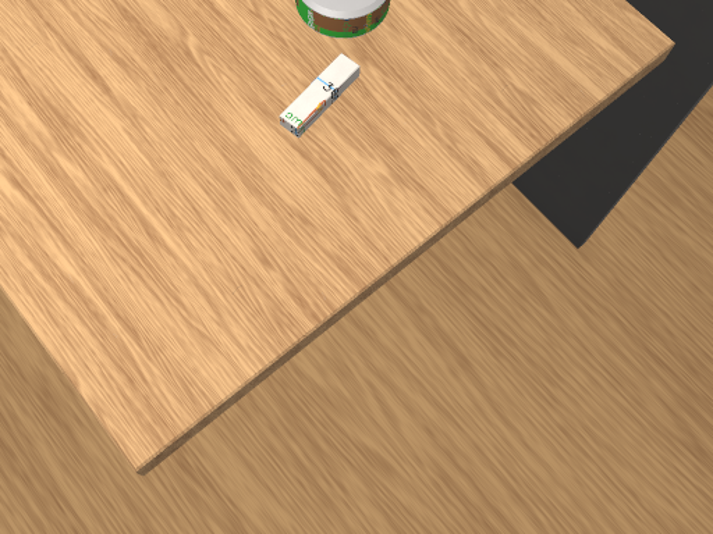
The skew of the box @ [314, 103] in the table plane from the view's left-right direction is 51°.
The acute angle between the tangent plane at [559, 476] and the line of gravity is 90°.
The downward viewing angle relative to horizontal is 69°.
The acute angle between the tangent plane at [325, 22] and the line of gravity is 1°.
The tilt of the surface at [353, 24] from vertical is 1°.
